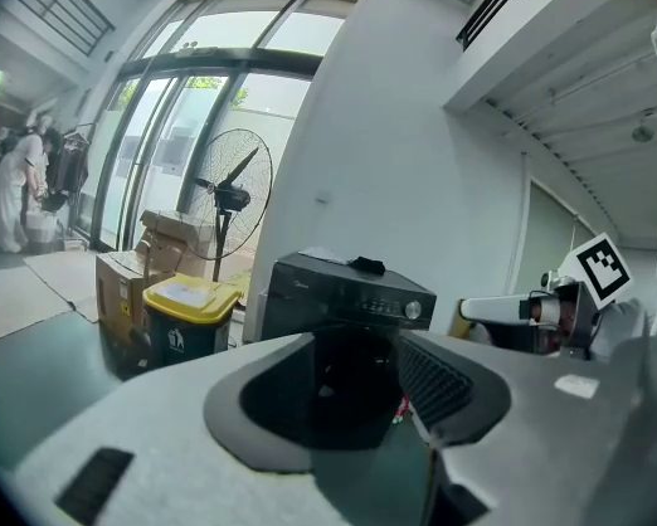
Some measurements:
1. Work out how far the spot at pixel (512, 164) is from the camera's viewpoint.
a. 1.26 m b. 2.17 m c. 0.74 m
a
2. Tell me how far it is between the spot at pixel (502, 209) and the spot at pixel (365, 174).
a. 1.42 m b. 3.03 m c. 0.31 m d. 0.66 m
a
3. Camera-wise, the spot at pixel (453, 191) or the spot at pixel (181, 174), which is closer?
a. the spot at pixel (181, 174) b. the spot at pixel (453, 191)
b
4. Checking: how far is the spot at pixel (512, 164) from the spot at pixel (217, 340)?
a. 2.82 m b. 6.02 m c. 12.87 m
a
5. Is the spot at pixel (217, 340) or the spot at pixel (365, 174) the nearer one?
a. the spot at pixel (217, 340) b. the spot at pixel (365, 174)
a
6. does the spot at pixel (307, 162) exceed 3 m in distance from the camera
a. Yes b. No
b
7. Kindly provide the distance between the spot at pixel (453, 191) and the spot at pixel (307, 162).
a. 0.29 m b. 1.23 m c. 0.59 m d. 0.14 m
b
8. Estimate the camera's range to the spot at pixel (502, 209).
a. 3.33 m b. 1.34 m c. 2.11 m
b
